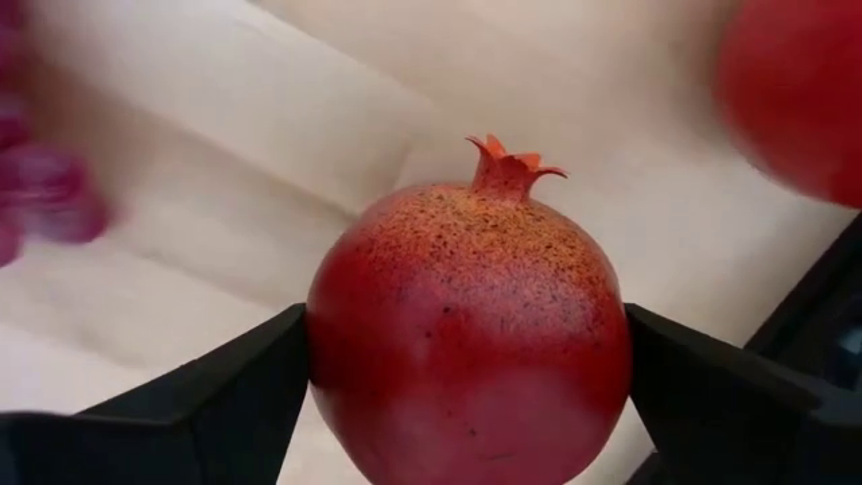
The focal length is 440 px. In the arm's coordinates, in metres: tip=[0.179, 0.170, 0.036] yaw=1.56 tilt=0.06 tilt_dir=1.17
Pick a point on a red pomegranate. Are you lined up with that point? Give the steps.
Red pomegranate: at (468, 325)
Going straight down, the gripper lands at: (469, 320)
Offset right in the picture: about -0.004 m
Offset up in the picture: about 0.015 m
Picture right, in the arm's axes = (cos(yaw), sin(yaw)) = (cos(1.56), sin(1.56)) = (0.011, 1.000)
Picture up, in the arm's axes = (-sin(yaw), cos(yaw)) = (-1.000, 0.011)
Move = offset right * picture right + offset up * picture up = -0.004 * (0.011, 1.000) + 0.015 * (-1.000, 0.011) = (-0.015, -0.004) m
New position = tip + move = (0.179, 0.170) + (-0.015, -0.004) = (0.164, 0.166) m
Distance to move = sqrt((-0.015)^2 + (-0.004)^2) = 0.016 m
Lined up (within 0.02 m)? 0.016 < 0.02, so yes
